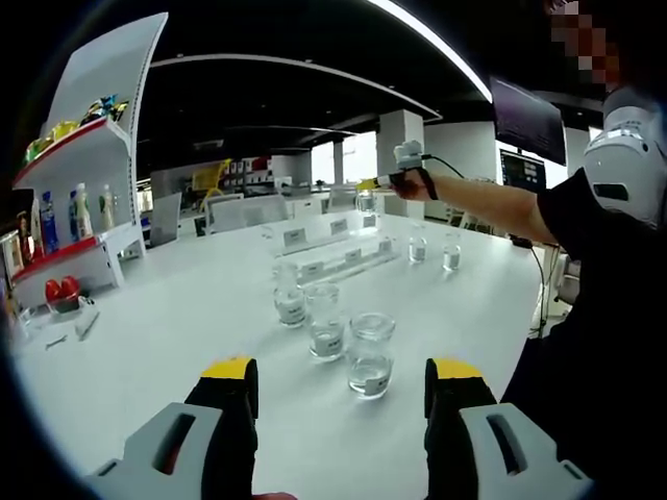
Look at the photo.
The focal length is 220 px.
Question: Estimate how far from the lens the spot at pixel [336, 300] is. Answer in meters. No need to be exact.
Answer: Maybe 0.24m.

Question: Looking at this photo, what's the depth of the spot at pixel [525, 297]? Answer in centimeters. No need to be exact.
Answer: I'd say 33cm.

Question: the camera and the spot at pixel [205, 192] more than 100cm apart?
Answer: Yes.

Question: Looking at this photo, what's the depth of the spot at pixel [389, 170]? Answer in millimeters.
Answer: Approximately 4413mm.

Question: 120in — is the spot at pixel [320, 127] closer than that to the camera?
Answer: No.

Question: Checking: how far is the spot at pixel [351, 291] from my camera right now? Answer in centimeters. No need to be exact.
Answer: Around 42cm.

